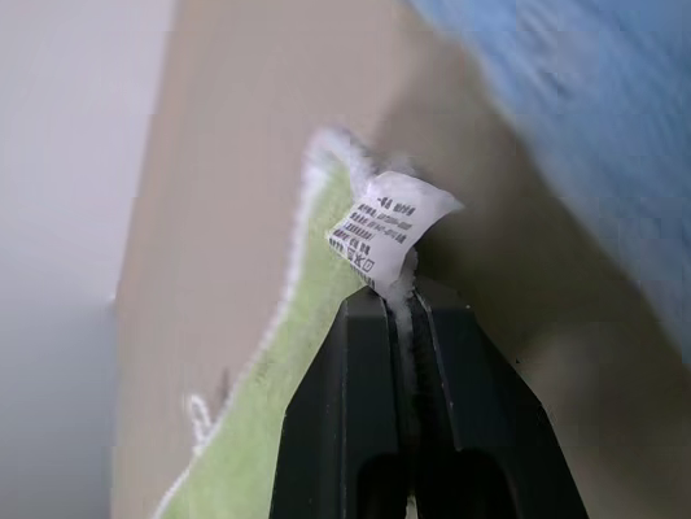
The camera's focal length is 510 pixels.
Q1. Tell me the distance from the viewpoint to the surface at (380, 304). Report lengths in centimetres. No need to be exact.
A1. Its depth is about 8 centimetres.

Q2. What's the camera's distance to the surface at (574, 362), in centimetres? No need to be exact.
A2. It's about 9 centimetres away.

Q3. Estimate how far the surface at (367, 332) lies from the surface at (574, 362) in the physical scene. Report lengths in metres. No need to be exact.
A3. It's about 0.04 metres.

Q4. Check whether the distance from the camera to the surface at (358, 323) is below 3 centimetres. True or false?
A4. false

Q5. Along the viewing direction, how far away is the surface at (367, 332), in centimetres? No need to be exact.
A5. Approximately 7 centimetres.

